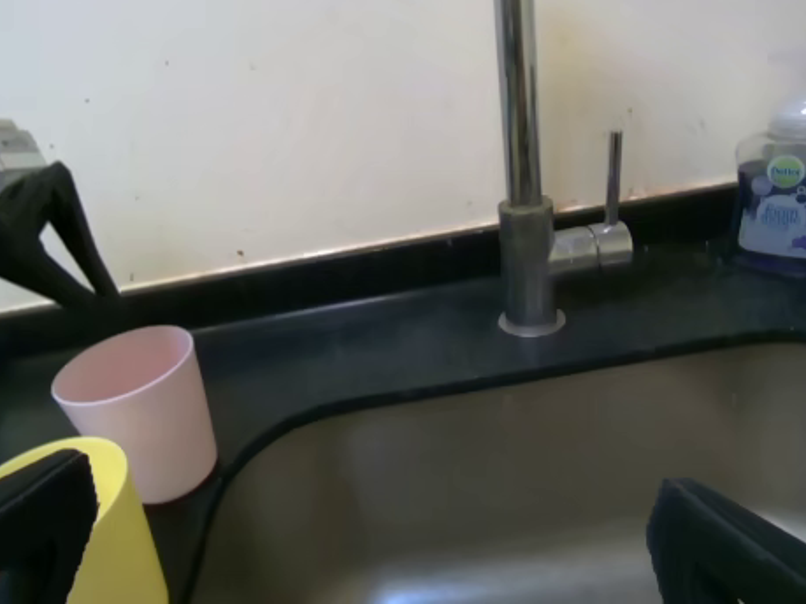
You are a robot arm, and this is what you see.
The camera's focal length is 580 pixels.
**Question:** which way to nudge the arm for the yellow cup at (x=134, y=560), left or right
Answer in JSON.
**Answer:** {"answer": "left"}

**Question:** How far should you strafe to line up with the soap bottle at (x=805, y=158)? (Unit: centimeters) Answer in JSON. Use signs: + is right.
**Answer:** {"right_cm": 29.1}

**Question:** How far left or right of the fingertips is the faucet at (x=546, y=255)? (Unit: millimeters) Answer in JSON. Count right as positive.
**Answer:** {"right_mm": 114}

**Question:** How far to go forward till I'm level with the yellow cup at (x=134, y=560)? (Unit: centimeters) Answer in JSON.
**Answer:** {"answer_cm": 7.5}

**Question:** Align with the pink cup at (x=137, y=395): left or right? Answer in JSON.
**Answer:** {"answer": "left"}

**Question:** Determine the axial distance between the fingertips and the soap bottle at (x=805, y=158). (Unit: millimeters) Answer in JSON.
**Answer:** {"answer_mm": 321}

